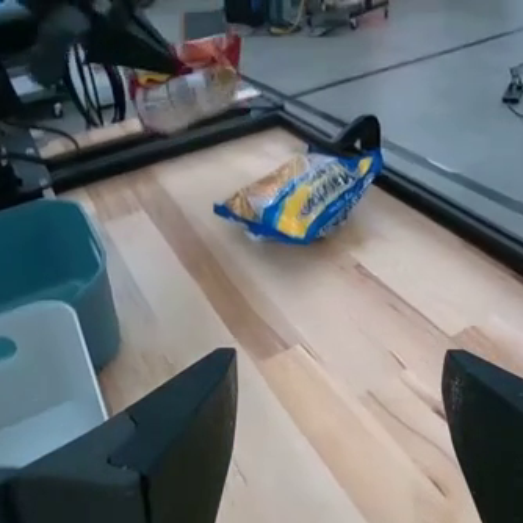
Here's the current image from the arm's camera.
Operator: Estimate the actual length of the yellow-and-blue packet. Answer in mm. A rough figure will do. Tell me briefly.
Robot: The longest visible dimension of the yellow-and-blue packet is 153 mm.
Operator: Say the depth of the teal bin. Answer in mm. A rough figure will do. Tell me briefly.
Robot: In camera coordinates, the teal bin has a depth of 435 mm.
